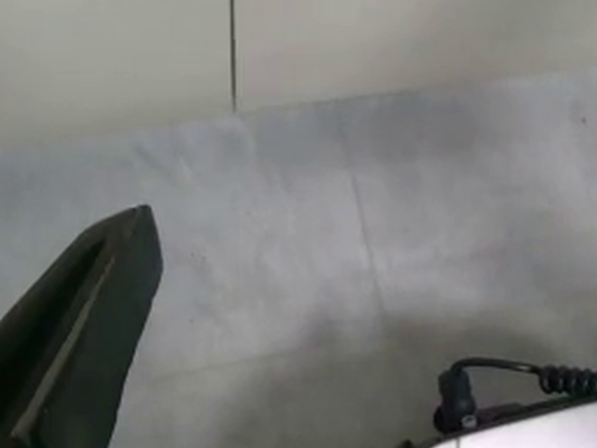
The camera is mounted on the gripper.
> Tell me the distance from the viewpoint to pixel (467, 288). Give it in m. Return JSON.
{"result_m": 0.817}
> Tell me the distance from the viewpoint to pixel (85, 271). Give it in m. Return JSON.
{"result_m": 0.119}
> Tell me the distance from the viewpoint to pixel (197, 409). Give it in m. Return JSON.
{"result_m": 0.759}
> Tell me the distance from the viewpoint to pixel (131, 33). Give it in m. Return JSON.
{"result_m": 0.569}
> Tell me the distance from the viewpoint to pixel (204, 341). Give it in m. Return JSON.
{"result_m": 0.782}
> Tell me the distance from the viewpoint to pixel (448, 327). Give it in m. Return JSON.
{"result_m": 0.802}
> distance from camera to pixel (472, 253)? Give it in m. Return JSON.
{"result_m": 0.829}
